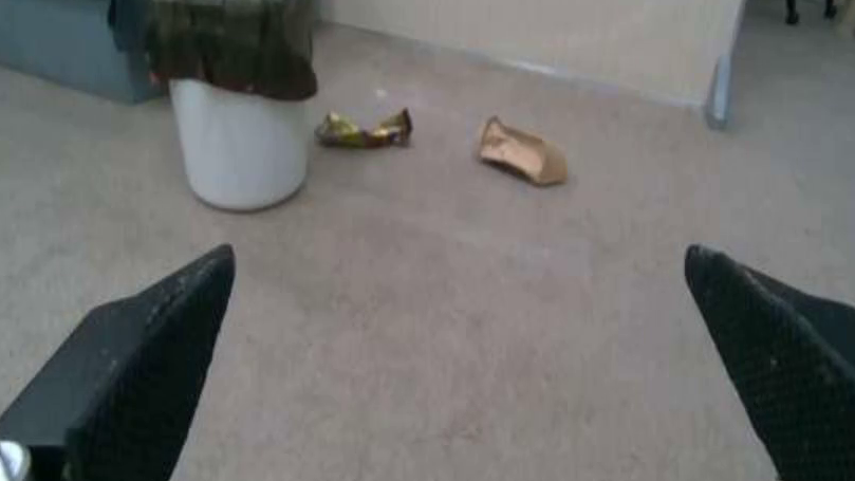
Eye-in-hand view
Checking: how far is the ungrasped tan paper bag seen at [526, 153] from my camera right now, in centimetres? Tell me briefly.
The ungrasped tan paper bag seen at [526, 153] appears at a camera distance of 104.3 cm.
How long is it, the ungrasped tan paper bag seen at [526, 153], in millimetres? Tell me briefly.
At its longest, the ungrasped tan paper bag seen at [526, 153] measures roughly 189 mm.
